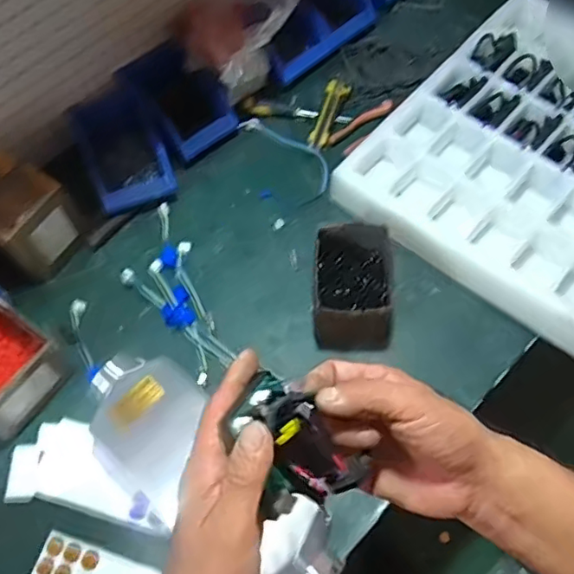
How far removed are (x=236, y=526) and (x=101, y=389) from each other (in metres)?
0.514

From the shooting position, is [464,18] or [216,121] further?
[464,18]

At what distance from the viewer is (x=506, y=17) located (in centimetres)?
96.8

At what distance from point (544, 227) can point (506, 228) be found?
1.96 inches

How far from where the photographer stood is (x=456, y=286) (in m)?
0.821

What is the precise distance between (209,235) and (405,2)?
59.2cm

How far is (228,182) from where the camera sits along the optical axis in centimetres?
93.8

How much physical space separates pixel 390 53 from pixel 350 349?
1.848 feet

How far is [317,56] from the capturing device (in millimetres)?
991

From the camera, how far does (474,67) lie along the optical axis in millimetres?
931

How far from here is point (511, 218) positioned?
33.45 inches

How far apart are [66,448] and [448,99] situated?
80.3 centimetres

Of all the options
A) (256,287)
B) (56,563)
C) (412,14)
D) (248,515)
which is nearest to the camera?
(248,515)

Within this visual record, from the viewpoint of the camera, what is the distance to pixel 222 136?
0.936 metres

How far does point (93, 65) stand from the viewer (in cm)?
87.9

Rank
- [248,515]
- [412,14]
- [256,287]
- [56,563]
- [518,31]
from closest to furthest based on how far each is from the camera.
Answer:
1. [248,515]
2. [56,563]
3. [256,287]
4. [518,31]
5. [412,14]

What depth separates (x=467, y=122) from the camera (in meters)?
0.903

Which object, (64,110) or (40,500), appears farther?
(64,110)

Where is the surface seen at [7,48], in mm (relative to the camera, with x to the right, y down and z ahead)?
(-379, -323, 777)

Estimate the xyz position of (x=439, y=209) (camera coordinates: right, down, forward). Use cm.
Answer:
(22.8, -11.6, 86.0)

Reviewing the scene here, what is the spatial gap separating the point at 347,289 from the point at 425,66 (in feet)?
1.549

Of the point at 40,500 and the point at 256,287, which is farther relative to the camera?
the point at 256,287

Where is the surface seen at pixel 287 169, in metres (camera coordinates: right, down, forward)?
(0.000, -0.192, 0.939)
